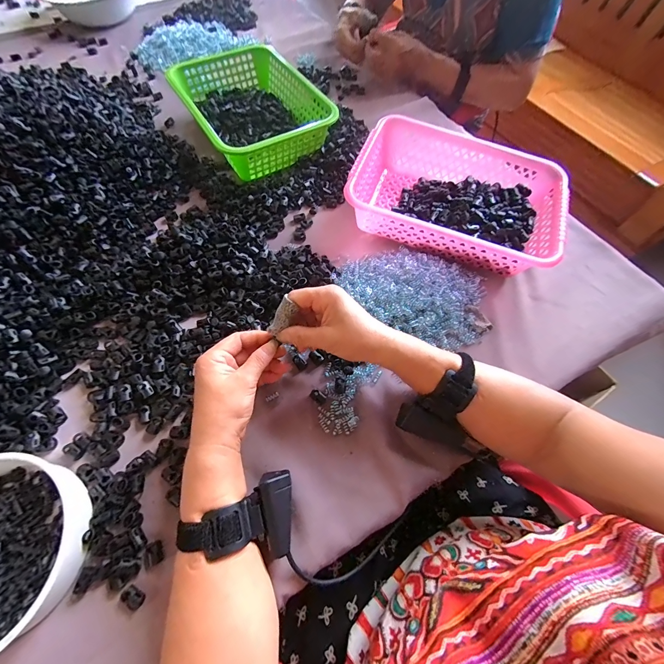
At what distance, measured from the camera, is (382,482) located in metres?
0.339

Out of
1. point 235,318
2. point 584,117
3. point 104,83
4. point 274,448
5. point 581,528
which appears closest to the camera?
point 581,528

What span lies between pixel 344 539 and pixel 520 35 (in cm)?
101.0

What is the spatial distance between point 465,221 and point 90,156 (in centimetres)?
59.8

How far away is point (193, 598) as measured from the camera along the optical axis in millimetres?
237

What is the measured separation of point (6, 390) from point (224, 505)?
30.7 centimetres

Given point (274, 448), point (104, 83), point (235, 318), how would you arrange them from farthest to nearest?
point (104, 83) → point (235, 318) → point (274, 448)

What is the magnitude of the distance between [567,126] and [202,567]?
1.513 metres

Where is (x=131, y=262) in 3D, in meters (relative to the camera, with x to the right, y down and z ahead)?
(-0.283, -0.098, 0.435)

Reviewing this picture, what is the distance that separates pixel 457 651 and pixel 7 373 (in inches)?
20.47

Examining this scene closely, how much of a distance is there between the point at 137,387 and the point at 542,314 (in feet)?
1.839

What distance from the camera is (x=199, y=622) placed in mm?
230

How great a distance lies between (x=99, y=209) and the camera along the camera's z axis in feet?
1.562

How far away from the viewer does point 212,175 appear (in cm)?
55.1

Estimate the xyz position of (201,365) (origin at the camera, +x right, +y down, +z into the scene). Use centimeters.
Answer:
(-12.8, 3.3, 30.5)

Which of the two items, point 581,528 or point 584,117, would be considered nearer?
point 581,528

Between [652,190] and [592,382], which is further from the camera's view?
[652,190]

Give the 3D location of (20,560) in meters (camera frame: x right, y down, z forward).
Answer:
(-0.297, 0.218, 0.294)

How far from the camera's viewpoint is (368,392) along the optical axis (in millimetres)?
388

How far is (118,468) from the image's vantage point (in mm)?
340

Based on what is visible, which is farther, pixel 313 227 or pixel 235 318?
pixel 313 227

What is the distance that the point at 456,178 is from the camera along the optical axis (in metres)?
0.551

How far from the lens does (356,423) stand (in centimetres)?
36.8
